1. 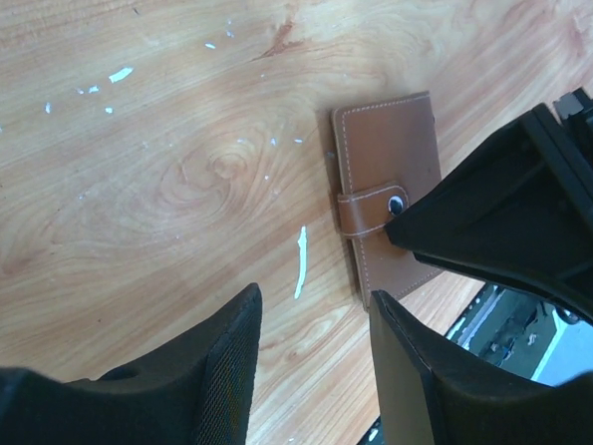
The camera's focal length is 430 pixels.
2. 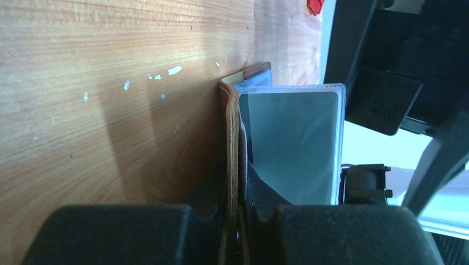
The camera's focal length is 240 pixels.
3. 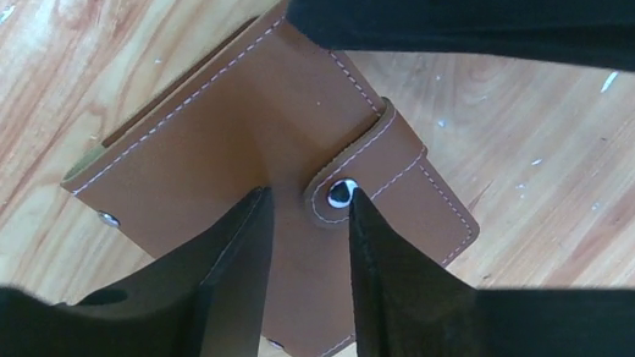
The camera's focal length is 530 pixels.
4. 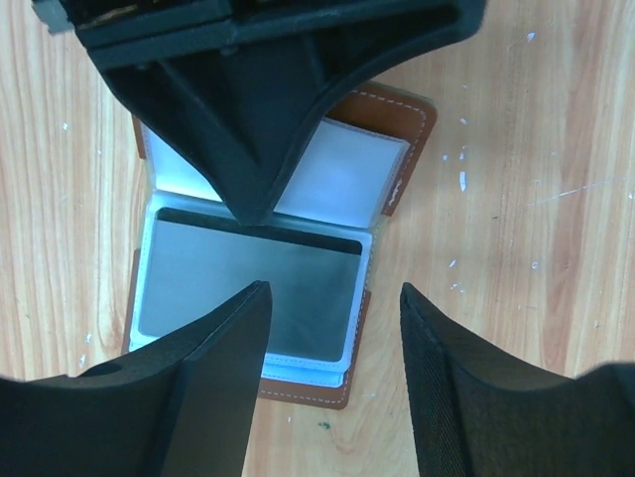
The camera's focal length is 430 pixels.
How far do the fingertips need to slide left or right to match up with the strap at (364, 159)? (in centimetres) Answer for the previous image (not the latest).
1.7 right
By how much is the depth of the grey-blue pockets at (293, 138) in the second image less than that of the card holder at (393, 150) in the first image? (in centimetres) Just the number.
9.0
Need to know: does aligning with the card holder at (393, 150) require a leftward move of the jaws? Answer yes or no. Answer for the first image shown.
No
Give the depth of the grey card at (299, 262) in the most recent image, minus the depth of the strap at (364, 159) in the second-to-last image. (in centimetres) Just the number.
2.7
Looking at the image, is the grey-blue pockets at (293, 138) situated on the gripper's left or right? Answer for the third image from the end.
right
